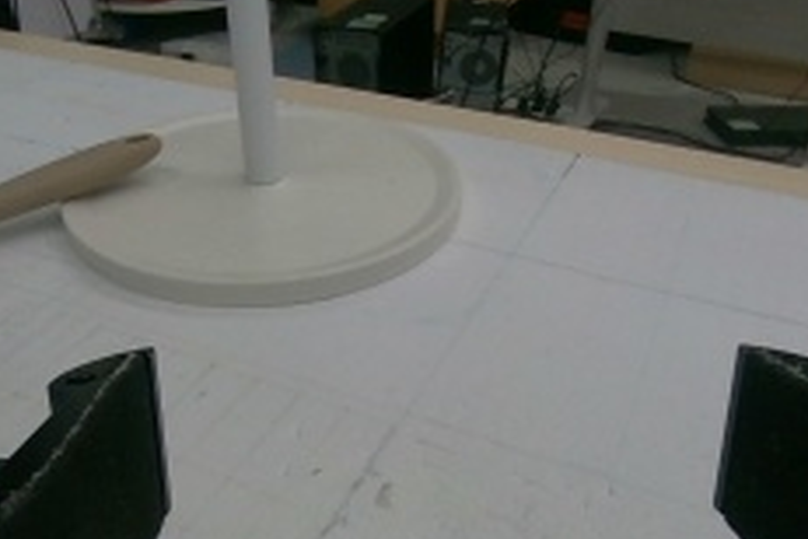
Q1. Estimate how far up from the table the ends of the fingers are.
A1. 11.4 cm

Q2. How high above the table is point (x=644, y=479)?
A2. 0.0 cm

